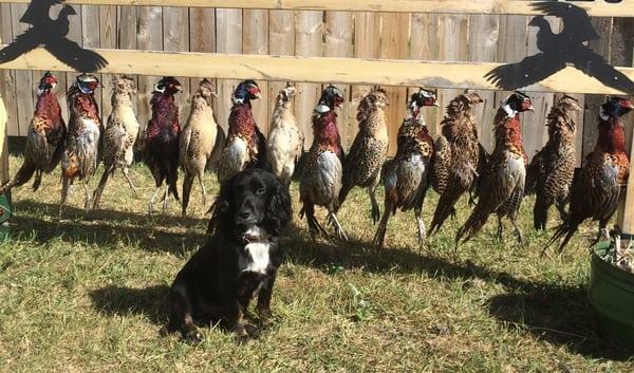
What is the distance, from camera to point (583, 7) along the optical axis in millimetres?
4133

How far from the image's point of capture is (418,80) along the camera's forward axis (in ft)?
14.1

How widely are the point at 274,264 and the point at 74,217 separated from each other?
2890mm

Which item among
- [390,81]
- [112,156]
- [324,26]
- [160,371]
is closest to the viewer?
[160,371]

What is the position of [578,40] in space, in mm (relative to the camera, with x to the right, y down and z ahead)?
(1544, -861, 4141)

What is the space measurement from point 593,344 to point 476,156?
1.35 metres

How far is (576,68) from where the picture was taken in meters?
4.16

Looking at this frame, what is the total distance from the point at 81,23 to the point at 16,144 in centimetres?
182

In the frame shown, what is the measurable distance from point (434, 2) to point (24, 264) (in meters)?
3.26

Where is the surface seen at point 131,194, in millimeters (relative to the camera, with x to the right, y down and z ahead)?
(-1810, 83, 6848)

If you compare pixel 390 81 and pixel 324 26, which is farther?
pixel 324 26

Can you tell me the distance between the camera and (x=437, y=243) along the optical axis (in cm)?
553

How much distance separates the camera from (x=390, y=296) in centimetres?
450

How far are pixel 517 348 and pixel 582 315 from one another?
66 centimetres

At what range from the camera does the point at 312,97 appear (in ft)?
24.3

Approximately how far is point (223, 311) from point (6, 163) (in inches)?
92.5

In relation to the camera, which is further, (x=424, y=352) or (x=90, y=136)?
(x=90, y=136)

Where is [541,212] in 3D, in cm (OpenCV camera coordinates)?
(151, 18, 471)

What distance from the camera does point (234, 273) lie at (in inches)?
148

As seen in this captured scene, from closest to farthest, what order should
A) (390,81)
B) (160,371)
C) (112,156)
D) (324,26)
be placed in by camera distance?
1. (160,371)
2. (390,81)
3. (112,156)
4. (324,26)

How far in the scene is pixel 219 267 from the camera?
3832mm

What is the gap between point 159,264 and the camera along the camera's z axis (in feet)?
16.2

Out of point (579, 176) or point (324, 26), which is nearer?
point (579, 176)
